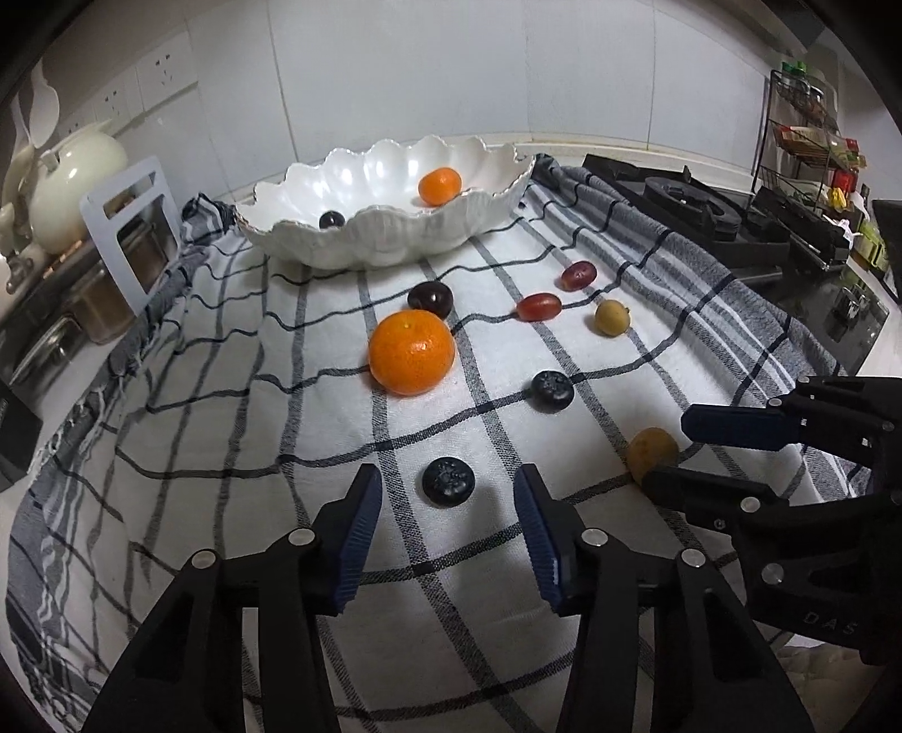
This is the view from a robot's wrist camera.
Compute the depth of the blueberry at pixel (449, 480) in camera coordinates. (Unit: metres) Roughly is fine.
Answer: 0.14 metres.
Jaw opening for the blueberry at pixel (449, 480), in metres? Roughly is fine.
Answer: 0.02 metres.
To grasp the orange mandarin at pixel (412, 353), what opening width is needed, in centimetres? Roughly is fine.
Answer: 5 centimetres.
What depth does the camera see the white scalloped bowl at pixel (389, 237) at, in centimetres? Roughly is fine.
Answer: 21 centimetres.
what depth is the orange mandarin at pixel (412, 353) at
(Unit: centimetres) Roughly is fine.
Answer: 17 centimetres.
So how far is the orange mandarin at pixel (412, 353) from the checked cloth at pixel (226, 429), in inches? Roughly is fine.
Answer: 5 inches.
